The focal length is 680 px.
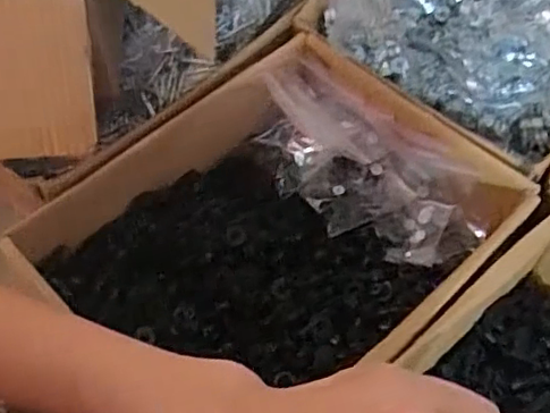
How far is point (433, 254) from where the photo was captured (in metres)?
0.557

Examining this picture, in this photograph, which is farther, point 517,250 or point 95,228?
point 95,228

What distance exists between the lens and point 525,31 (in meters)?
0.592

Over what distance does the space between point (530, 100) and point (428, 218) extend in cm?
13.2

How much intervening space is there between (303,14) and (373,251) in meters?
0.225

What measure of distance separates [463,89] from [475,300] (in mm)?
209

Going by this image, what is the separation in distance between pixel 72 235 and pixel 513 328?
34.4 centimetres

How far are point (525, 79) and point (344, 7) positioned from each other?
0.175 metres

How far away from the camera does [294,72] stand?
598 millimetres

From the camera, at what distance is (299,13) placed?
61.3 cm

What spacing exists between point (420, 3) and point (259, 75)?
0.178 meters

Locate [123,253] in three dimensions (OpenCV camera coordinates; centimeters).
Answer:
(-12.1, 3.7, 54.1)

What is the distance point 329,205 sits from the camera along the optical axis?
58.5 centimetres

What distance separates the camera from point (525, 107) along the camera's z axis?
572mm

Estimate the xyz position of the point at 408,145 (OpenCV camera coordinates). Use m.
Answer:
(0.110, -0.050, 0.558)

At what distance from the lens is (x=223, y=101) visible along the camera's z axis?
56.0 centimetres

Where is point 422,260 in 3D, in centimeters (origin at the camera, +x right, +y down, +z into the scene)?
(12.1, 4.4, 55.8)

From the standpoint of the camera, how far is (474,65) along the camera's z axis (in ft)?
1.919

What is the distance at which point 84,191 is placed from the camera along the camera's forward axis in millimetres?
516
